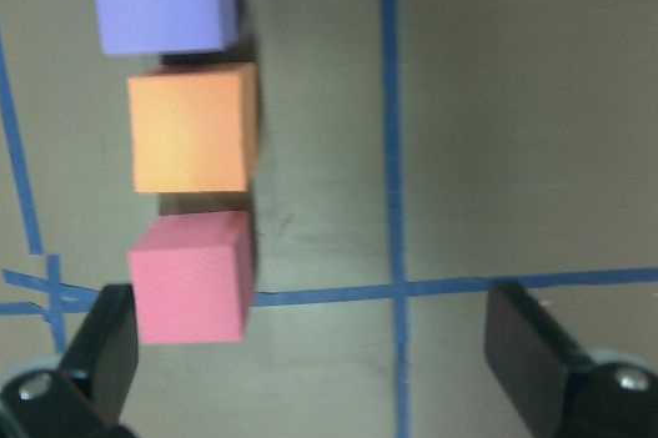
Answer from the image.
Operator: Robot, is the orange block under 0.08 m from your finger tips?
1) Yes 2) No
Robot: 2) No
